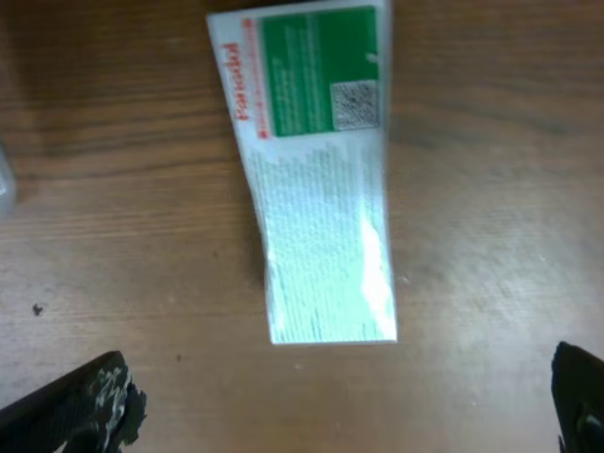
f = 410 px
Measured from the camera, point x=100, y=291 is 0.197 m away.
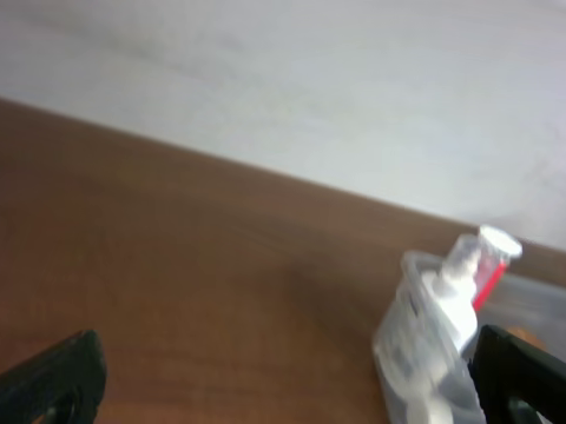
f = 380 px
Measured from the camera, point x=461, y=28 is 0.537 m away.
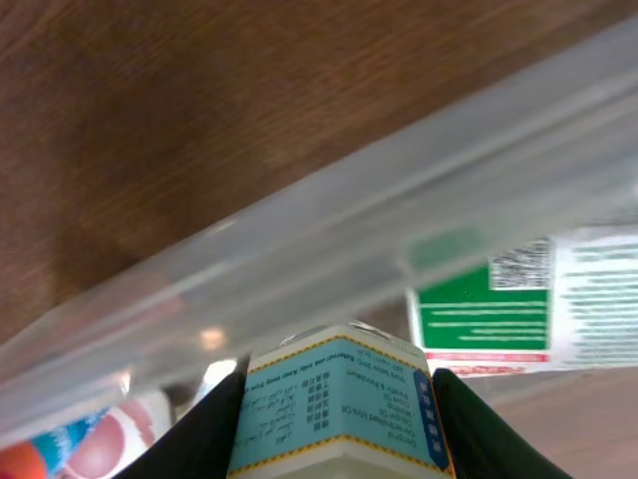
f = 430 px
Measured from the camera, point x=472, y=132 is 0.128 m away.
